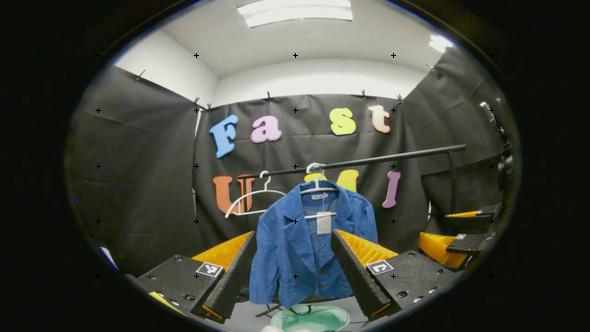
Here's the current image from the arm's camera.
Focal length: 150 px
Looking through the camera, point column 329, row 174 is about 85.7 cm away.
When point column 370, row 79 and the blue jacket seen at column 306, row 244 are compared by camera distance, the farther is point column 370, row 79.
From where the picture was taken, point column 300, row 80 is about 141.0 cm away.
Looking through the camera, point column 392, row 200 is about 77.7 cm away.
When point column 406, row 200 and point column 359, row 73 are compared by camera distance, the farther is point column 359, row 73.
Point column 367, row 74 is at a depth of 128.8 cm.
